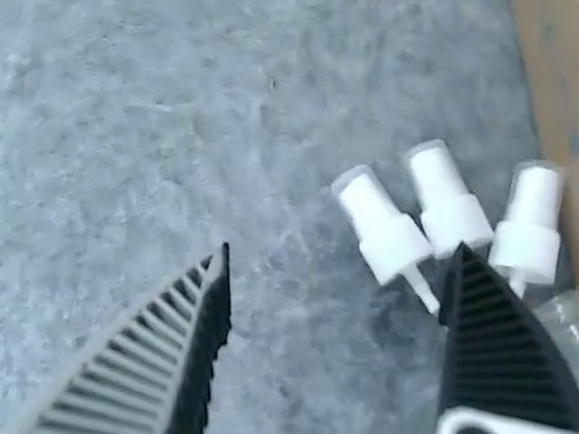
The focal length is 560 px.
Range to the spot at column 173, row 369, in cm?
9 centimeters
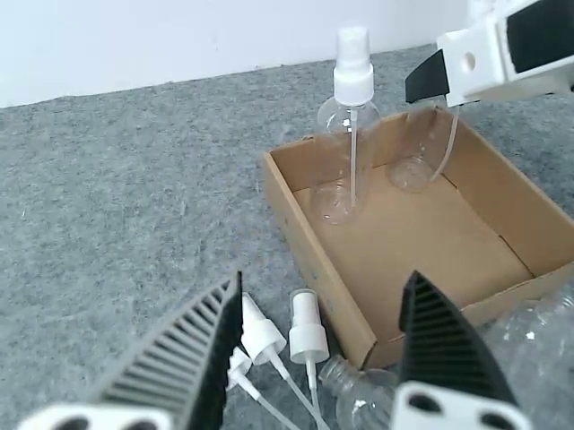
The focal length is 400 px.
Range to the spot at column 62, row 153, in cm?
43 centimeters
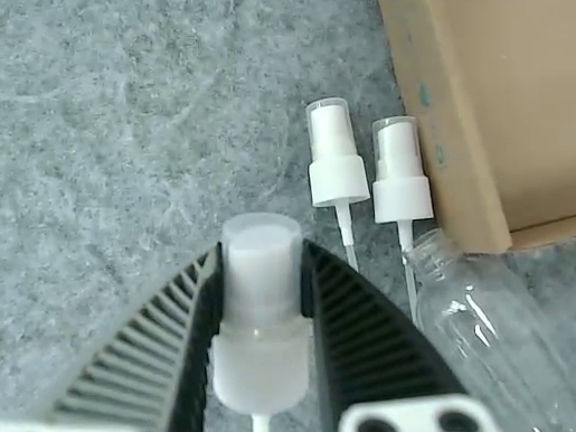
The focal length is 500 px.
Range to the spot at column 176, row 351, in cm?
10 centimeters
